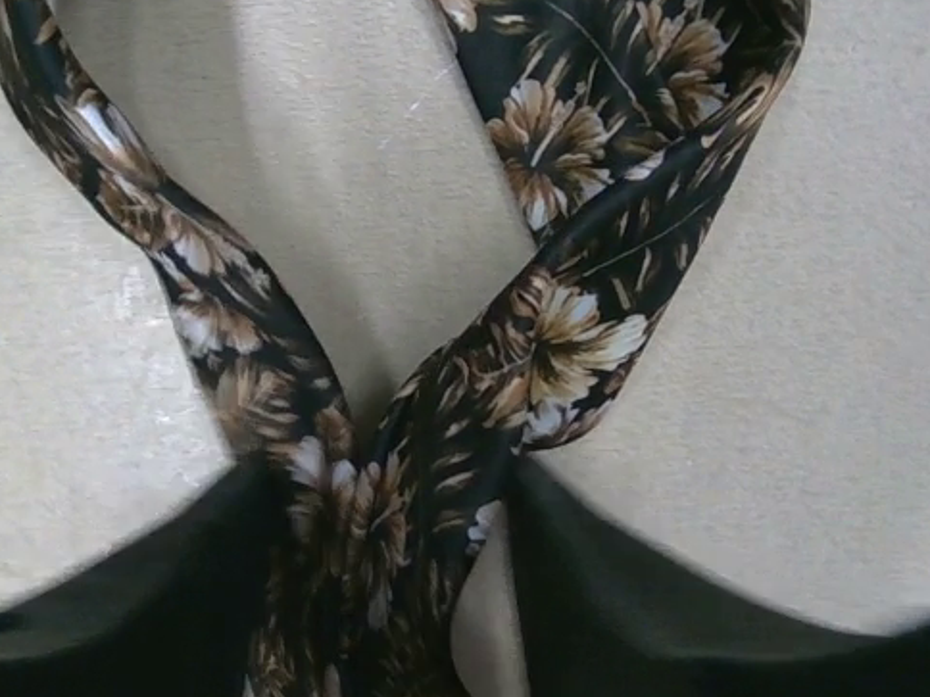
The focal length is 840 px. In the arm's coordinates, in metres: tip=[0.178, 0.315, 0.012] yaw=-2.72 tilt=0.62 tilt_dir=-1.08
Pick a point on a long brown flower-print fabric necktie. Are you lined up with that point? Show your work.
Long brown flower-print fabric necktie: at (625, 10)
Where the gripper would land if lowered straight down: (385, 465)
Error right in the image ≈ 0.037 m
Error up in the image ≈ 0.075 m
Image right, in the arm's axes = (cos(yaw), sin(yaw)) = (cos(-2.72), sin(-2.72)) = (-0.912, -0.409)
Image up, in the arm's axes = (-sin(yaw), cos(yaw)) = (0.409, -0.912)
Move = error right × image right + error up × image up = 0.037 × (-0.912, -0.409) + 0.075 × (0.409, -0.912) = (-0.003, -0.084) m
New position = tip + move = (0.178, 0.315) + (-0.003, -0.084) = (0.175, 0.231) m
Distance to move = √((-0.003)² + (-0.084)²) = 0.084 m
Lined up (within 0.02 m)? 0.084 ≥ 0.02, so no
